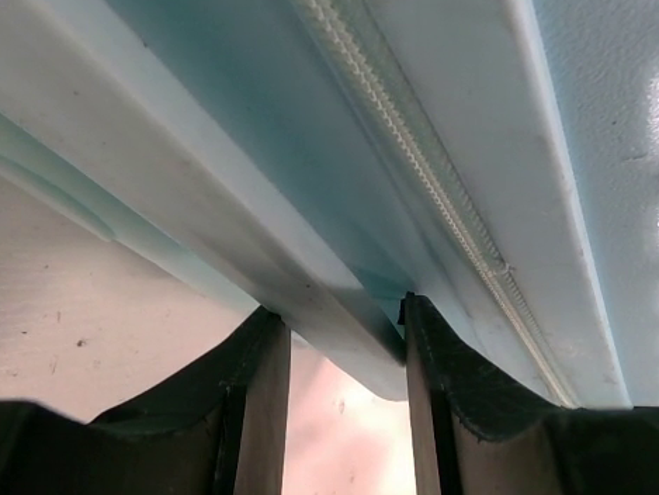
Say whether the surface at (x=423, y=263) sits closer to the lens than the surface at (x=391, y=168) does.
nope
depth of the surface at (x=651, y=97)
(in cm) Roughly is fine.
9 centimeters
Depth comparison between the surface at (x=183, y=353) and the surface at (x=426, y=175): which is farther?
the surface at (x=183, y=353)
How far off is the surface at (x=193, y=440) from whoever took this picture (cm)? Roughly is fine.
6 centimeters
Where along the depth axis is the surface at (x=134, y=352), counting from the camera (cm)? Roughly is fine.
19 centimeters
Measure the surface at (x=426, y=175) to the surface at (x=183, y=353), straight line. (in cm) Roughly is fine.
13 centimeters
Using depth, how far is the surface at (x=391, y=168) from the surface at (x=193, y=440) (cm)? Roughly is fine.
8 centimeters
